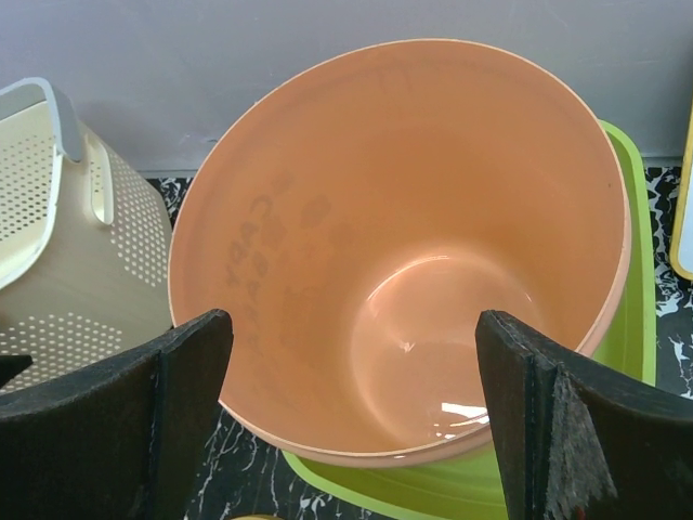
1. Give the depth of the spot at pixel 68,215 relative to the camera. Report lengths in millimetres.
418
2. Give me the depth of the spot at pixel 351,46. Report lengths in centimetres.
44.7
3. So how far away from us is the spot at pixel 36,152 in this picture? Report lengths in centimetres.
57.3
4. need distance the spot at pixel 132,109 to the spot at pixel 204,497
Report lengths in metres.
0.465
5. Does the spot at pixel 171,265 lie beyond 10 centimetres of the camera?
Yes.
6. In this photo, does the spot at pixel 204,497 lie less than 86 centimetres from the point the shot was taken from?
Yes.
